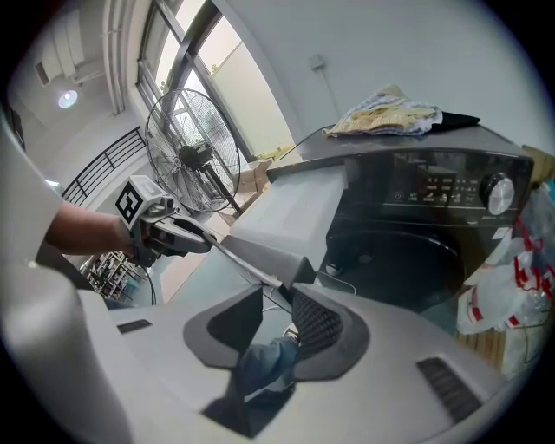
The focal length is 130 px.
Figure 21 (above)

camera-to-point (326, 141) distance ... 30.4 centimetres
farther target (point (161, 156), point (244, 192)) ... point (161, 156)
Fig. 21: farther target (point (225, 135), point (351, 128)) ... point (225, 135)
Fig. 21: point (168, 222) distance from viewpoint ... 19.7 centimetres
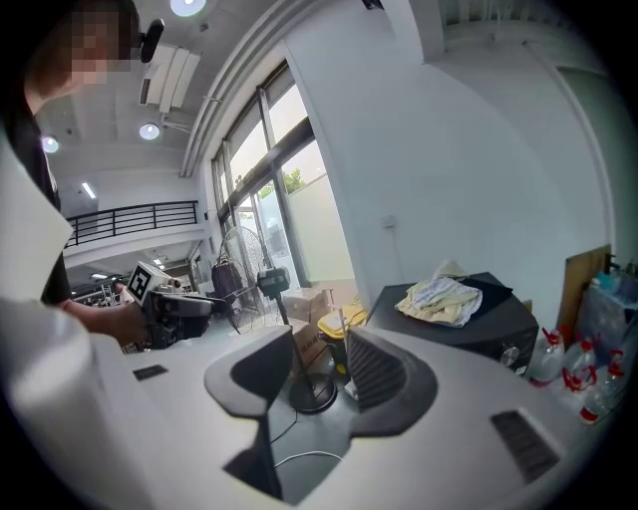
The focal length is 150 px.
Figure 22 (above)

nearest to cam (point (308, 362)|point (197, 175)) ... point (308, 362)
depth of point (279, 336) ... 8.5 centimetres
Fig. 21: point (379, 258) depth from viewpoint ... 24.5 centimetres
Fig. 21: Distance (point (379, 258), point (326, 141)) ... 31.8 centimetres
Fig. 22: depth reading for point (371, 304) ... 123.1 centimetres
